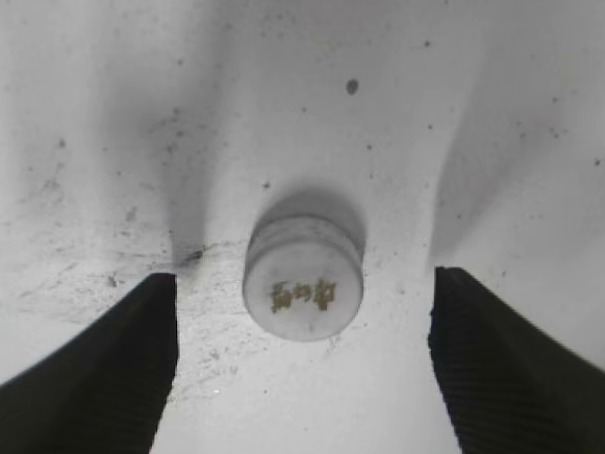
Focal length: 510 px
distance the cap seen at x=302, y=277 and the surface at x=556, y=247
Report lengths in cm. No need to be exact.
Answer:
7 cm
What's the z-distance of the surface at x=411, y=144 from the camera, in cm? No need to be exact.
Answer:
12 cm
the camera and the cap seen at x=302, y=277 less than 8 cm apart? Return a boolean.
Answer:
false
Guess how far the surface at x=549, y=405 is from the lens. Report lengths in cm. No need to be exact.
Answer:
7 cm
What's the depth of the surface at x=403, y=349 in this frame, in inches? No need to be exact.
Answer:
6 in
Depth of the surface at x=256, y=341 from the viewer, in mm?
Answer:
144 mm
